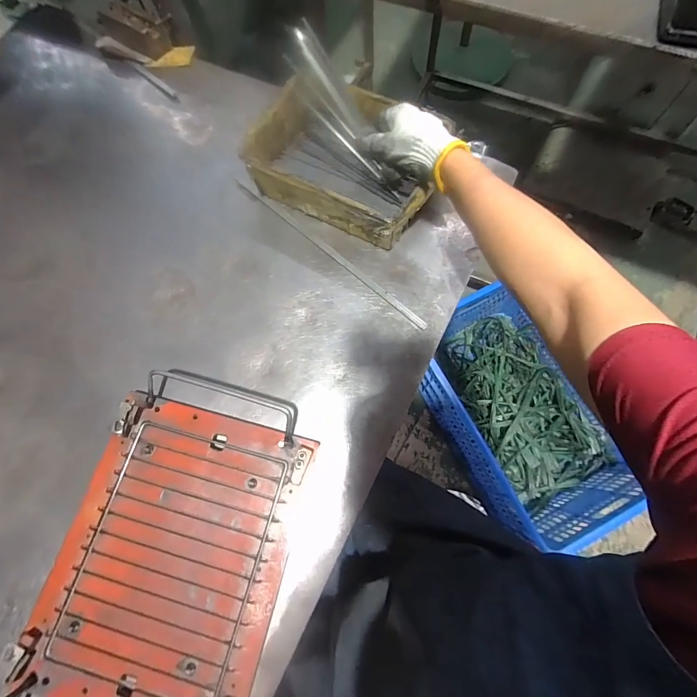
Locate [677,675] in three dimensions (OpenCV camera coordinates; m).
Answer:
(0.136, 0.135, 0.147)

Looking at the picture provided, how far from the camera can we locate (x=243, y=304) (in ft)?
1.578

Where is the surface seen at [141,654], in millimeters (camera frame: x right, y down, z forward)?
(-211, 313, 377)

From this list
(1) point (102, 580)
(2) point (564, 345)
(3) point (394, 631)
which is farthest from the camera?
(1) point (102, 580)

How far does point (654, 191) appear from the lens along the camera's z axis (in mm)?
1313

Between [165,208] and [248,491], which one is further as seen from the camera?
[165,208]

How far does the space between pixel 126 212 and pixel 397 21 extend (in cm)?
169.4

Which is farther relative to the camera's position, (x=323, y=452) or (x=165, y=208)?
(x=165, y=208)

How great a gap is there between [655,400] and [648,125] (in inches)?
60.43

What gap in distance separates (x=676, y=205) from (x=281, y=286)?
1.395m

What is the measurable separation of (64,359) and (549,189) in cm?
153.0

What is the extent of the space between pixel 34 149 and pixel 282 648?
30.74 inches

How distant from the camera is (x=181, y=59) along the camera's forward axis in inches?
24.58

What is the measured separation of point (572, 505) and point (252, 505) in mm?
849

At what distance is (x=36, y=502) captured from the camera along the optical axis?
1.437 ft

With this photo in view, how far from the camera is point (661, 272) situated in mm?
1147

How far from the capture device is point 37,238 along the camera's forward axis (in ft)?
1.731

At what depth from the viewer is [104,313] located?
48.7 cm

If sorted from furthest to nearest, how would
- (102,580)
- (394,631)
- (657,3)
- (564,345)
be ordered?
(657,3) > (102,580) > (394,631) > (564,345)

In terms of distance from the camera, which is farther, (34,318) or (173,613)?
(34,318)

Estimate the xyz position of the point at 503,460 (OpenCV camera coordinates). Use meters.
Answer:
(0.449, 0.321, 1.021)

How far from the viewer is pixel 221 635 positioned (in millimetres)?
380

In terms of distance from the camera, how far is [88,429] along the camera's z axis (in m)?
0.458
